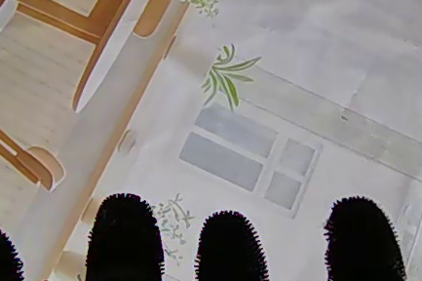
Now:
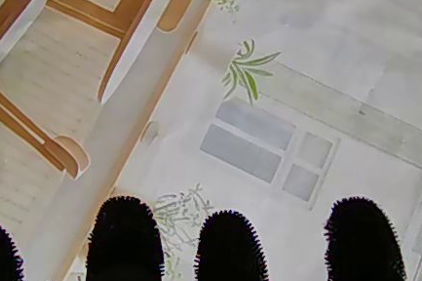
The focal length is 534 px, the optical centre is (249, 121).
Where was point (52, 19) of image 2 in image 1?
[23, 25]
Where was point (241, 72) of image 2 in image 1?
[221, 78]
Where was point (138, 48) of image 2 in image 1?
[114, 54]
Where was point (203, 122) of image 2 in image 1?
[182, 130]
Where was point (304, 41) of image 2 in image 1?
[285, 45]
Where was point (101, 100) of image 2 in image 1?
[76, 108]
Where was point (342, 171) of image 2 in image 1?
[325, 177]
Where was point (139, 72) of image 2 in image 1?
[116, 79]
